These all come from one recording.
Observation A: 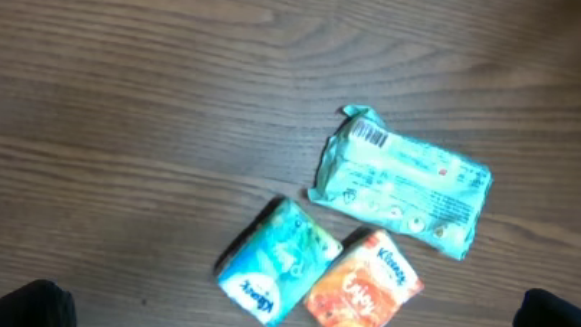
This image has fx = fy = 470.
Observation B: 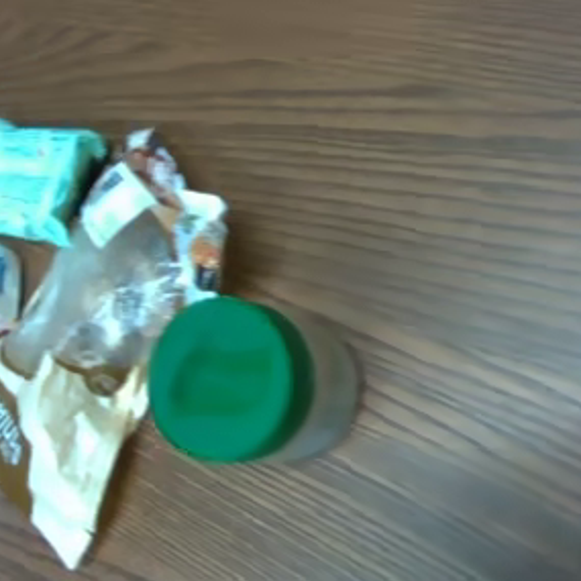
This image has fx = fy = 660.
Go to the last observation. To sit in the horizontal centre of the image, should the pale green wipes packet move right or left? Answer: right
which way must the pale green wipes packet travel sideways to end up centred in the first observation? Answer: left
